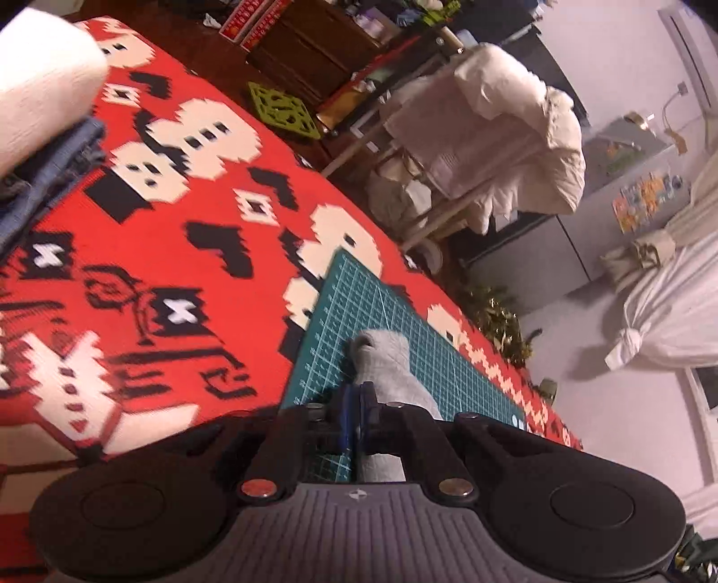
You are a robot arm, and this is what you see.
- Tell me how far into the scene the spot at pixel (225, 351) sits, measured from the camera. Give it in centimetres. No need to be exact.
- 14 cm
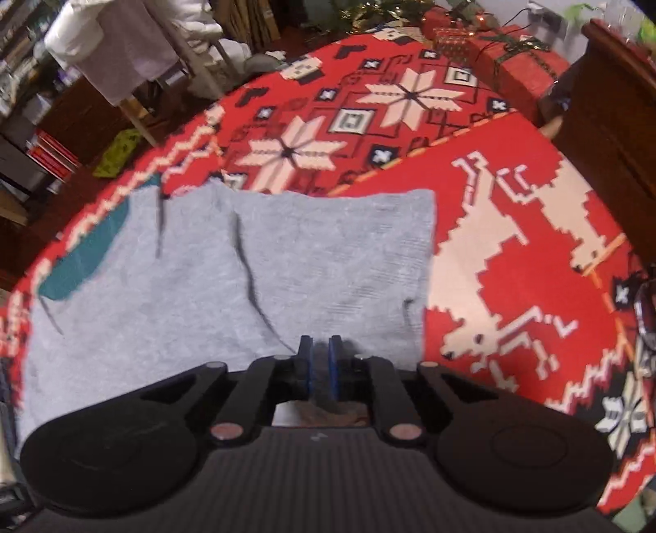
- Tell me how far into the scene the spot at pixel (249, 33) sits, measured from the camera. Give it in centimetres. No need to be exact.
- 119 cm
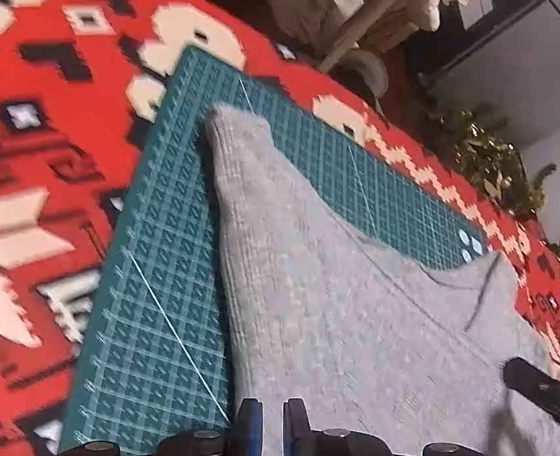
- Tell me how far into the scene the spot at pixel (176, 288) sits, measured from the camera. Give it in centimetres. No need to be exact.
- 21 cm
